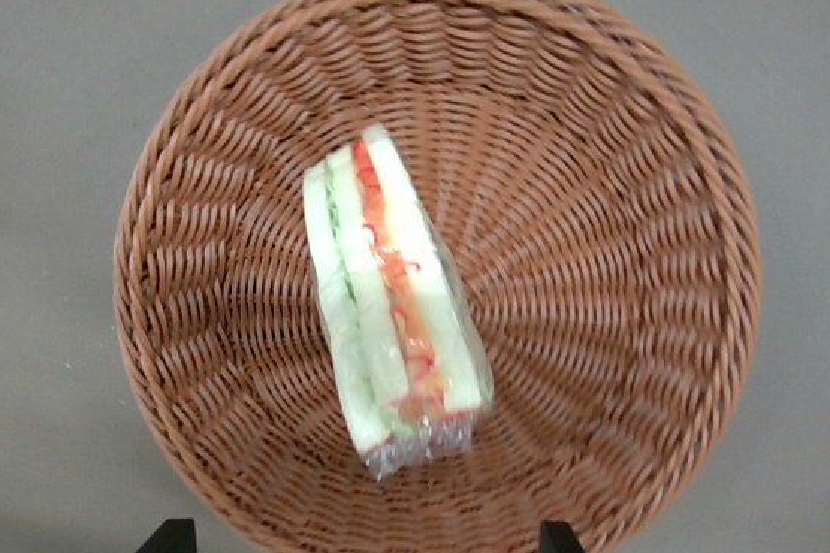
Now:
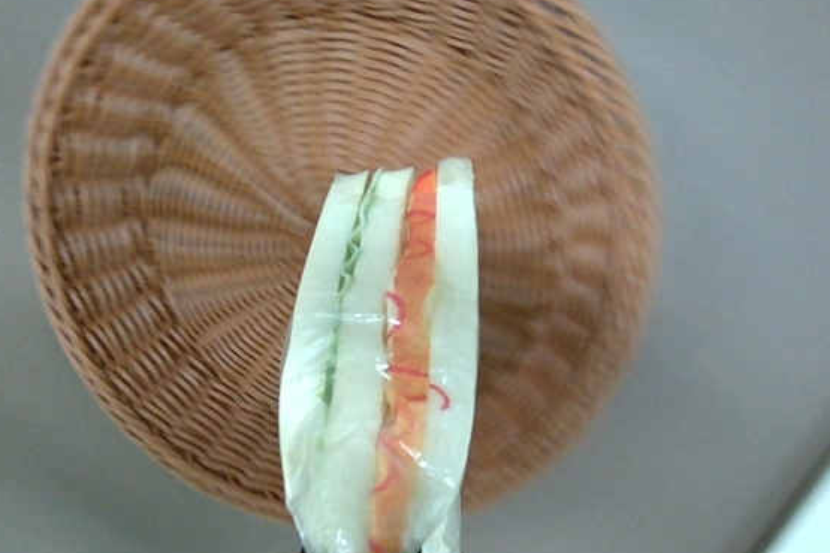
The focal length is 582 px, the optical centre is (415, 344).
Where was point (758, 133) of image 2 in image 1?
[805, 116]
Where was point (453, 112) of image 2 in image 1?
[519, 155]
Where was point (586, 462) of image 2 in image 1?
[707, 467]
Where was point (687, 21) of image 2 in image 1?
[717, 30]
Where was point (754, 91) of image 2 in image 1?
[793, 80]
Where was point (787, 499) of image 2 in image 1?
out of view
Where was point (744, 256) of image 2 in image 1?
[816, 233]
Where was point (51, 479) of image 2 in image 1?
out of view
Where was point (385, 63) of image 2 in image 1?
[443, 123]
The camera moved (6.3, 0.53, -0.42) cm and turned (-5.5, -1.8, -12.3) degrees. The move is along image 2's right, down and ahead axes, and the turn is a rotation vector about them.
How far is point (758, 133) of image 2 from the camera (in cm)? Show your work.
Same point in image 1: (805, 116)
Lens distortion: small
Without the rotation = (805, 116) rotated by (5.5, 1.8, 12.3) degrees = (896, 141)
Parallax in x = 896 − 758 = 138 px
Pixels from centre = 896 − 415 = 481 px
Depth = (focal length × move right − pixels from centre × move ahead) ÷ parallax = (582 × 6.3 − 481 × (-0.42)) ÷ 138 = (3666.6 − (-202.02)) ÷ 138 = 3868.62 ÷ 138 = 28.0 cm
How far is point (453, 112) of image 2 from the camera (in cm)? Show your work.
Same point in image 1: (519, 155)
Lens distortion: small
Without the rotation = (519, 155) rotated by (5.5, 1.8, 12.3) degrees = (588, 120)
Parallax in x = 588 − 453 = 135 px
Pixels from centre = 588 − 415 = 173 px
Depth = (focal length × move right − pixels from centre × move ahead) ÷ parallax = (582 × 6.3 − 173 × (-0.42)) ÷ 135 = (3666.6 − (-72.66)) ÷ 135 = 3739.26 ÷ 135 = 27.7 cm
